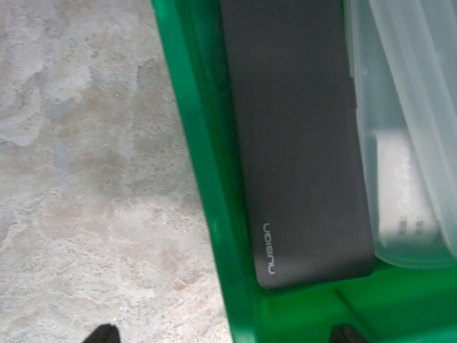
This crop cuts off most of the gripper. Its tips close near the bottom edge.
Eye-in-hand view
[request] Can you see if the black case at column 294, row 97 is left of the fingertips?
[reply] no
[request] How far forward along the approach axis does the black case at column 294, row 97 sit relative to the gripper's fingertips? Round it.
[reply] 0.10 m
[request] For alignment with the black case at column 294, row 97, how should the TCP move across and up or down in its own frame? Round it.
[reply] right 0.04 m / up 0.06 m
